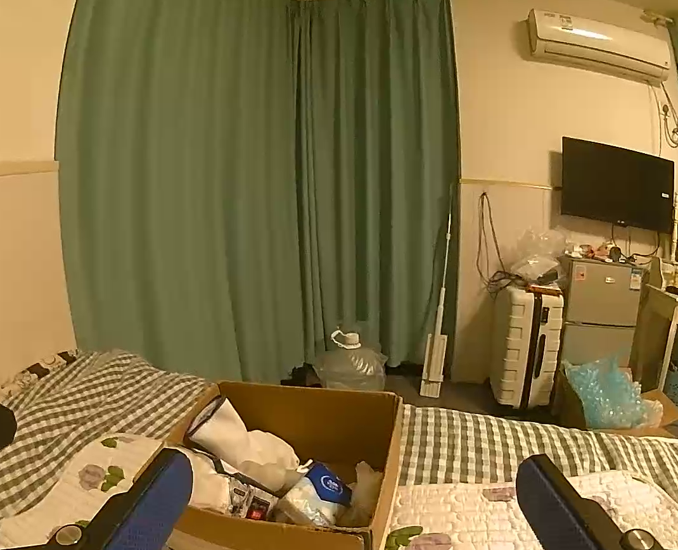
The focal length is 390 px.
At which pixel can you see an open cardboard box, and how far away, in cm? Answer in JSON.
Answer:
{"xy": [293, 546], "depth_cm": 24.0}

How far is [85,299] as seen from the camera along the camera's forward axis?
2.832 feet

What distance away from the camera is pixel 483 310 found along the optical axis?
2.075 m

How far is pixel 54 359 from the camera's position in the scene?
28.37 inches

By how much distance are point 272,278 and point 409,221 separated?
0.836 meters

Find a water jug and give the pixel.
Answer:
(350,362)

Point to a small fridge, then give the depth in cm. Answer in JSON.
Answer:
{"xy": [601, 309], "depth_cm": 152.1}

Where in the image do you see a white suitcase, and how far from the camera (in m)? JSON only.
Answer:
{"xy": [524, 347], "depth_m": 1.630}

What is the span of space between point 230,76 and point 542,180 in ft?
5.359

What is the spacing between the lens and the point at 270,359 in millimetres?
1976

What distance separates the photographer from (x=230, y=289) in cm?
163.5

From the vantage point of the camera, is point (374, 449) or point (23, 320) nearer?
point (374, 449)

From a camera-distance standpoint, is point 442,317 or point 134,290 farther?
point 442,317

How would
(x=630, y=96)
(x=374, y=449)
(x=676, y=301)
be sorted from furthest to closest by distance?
(x=630, y=96)
(x=676, y=301)
(x=374, y=449)

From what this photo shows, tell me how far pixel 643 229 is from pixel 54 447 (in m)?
2.525

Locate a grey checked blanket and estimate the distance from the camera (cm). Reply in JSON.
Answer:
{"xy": [610, 442], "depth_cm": 42.6}

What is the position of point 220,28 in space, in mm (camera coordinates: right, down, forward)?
(-514, -1105, 1415)

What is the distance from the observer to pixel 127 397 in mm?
594

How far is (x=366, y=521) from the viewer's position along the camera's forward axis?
0.314 meters

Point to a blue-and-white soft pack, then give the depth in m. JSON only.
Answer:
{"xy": [319, 489], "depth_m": 0.327}

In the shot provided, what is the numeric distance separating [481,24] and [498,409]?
86.50 inches

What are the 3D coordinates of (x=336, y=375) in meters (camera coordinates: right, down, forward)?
(-0.011, 0.432, 1.645)

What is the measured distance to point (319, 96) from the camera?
221.4 cm
